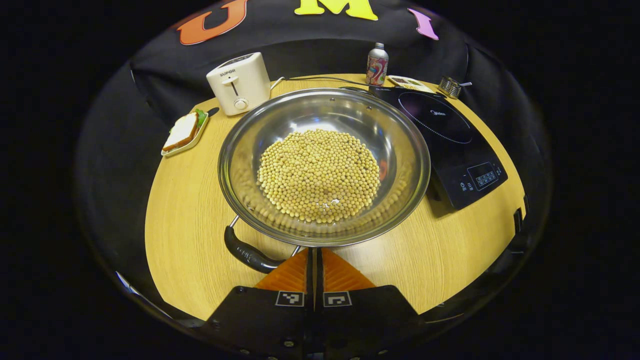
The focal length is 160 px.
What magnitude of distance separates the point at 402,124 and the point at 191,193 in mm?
378

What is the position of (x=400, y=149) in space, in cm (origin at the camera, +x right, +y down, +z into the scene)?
(11.7, -5.3, 20.0)

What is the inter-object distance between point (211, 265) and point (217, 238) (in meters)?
0.051

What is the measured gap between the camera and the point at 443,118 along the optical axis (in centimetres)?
23.7

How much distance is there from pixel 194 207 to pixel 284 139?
211 millimetres

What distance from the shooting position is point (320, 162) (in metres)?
0.237

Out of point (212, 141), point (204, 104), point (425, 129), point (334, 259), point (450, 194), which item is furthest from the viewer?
point (204, 104)

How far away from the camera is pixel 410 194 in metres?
0.148

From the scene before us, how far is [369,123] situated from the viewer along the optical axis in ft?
0.770

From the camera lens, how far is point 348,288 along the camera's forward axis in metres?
0.078

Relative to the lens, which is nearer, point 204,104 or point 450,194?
point 450,194

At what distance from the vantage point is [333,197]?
0.209m

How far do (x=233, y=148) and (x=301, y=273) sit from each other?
187 millimetres

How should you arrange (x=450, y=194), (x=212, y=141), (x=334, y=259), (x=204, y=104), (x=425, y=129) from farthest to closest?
(x=204, y=104) → (x=212, y=141) → (x=425, y=129) → (x=450, y=194) → (x=334, y=259)

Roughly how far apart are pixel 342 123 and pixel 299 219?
0.188 m

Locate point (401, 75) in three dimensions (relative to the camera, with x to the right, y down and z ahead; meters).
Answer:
(0.419, -0.610, 0.546)

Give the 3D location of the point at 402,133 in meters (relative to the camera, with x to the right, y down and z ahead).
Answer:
(0.121, -0.079, 0.195)

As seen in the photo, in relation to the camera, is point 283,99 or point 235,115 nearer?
point 283,99

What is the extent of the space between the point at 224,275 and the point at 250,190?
148 millimetres

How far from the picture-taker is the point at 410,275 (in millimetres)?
156

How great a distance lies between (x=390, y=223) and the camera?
126mm

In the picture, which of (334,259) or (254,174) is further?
(254,174)

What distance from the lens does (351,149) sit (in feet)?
0.797
